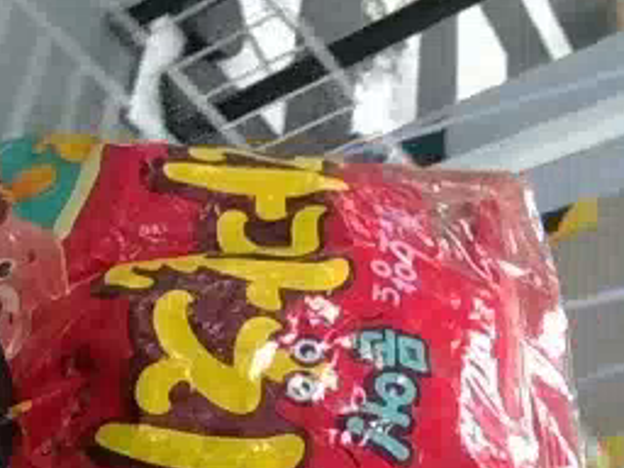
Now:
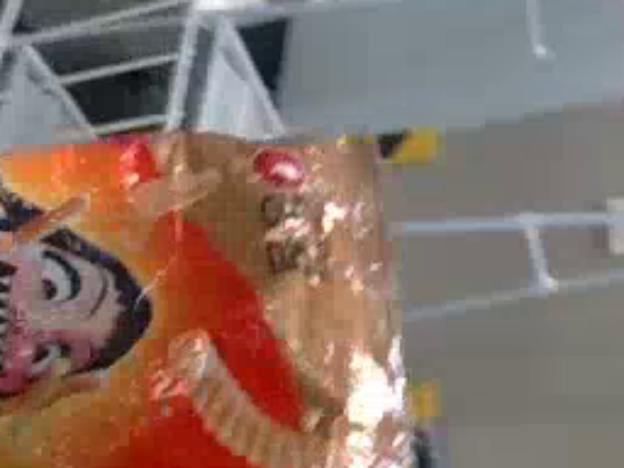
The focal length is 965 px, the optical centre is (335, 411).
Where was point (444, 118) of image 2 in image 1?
[598, 186]
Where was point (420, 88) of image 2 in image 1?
[573, 165]
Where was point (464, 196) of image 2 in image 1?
out of view
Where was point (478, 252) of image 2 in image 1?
out of view
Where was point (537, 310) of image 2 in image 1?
out of view
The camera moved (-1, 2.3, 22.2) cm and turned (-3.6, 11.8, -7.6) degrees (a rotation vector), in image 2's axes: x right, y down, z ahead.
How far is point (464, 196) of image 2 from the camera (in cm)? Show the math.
In image 1: out of view, so can't triangulate
Estimated depth ≈ 183.5 cm
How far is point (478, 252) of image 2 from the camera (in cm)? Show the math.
In image 1: out of view, so can't triangulate
Estimated depth ≈ 174.0 cm
